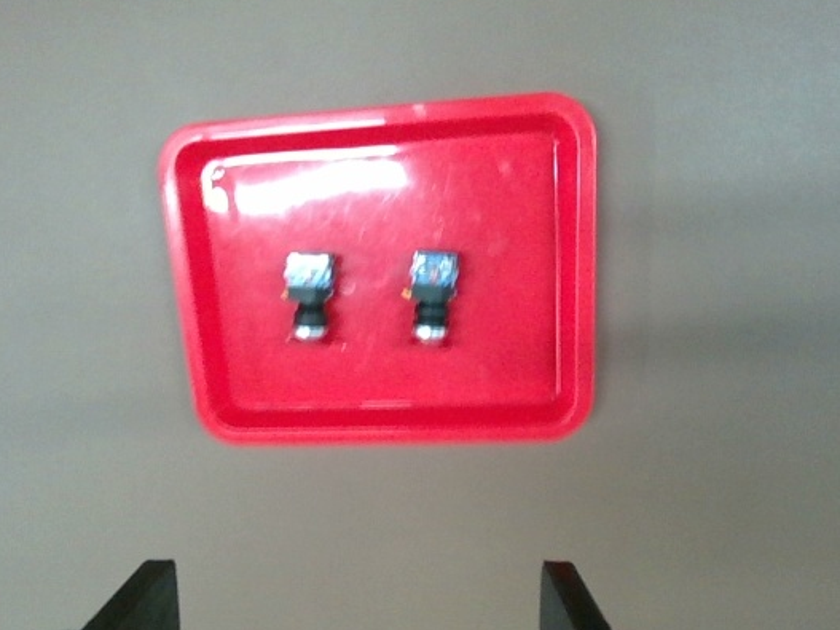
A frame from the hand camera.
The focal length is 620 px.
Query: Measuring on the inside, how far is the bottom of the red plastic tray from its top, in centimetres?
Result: 2.7 centimeters
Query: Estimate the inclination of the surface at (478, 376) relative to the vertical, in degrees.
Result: 89°
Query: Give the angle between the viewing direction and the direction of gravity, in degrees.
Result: 12°
